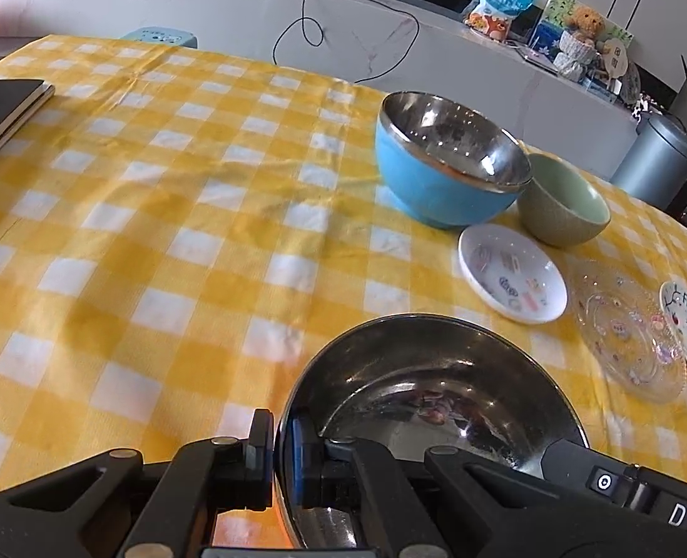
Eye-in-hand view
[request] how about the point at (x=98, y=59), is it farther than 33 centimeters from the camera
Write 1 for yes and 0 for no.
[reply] 1
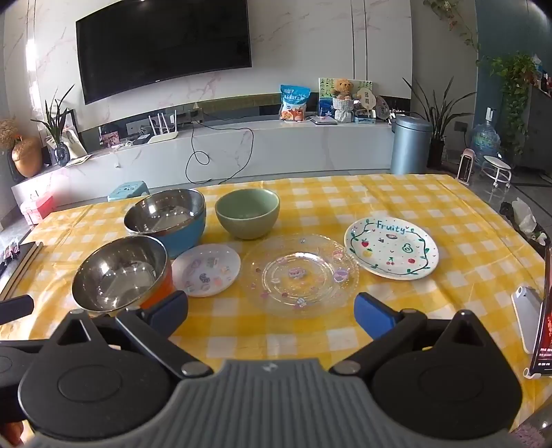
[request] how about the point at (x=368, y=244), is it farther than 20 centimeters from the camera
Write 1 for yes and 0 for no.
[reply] 1
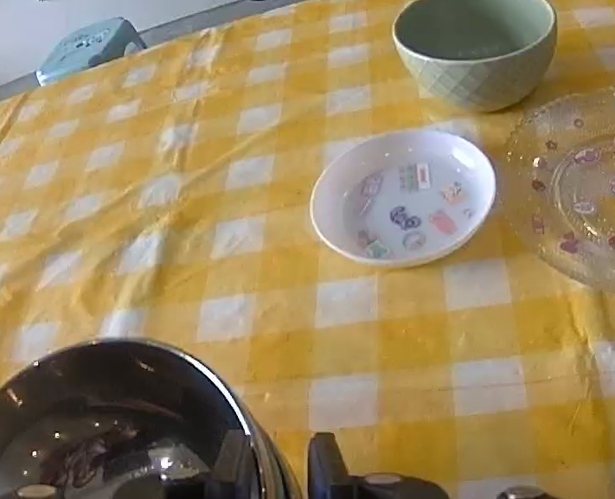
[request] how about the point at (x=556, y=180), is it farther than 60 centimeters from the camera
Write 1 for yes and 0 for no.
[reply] 0
